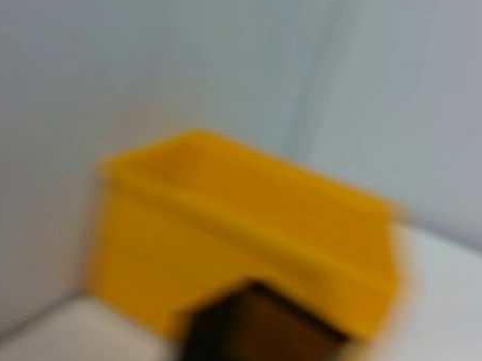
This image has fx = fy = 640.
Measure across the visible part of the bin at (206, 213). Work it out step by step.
Actual size ≈ 22.9 cm
Edge pixels: (98, 235), (392, 234)
Apparent size = sqrt((392 - 98)^2 + (235 - 234)^2) = 294 px
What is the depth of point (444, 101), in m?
0.752
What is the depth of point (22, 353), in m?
0.428
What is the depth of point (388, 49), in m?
0.773
